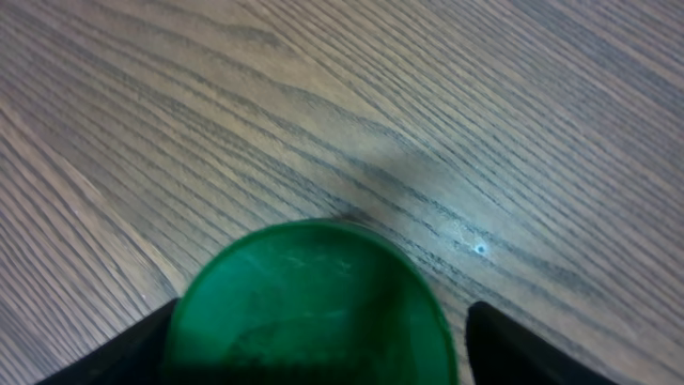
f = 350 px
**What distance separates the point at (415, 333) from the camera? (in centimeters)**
7.4 centimeters

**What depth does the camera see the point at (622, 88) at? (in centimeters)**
15.5 centimeters

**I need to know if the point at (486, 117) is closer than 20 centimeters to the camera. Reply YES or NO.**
YES

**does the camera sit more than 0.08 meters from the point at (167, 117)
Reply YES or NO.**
YES

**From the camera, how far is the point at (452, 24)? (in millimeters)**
166 millimeters

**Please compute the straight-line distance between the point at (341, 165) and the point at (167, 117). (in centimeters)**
9.3 centimeters

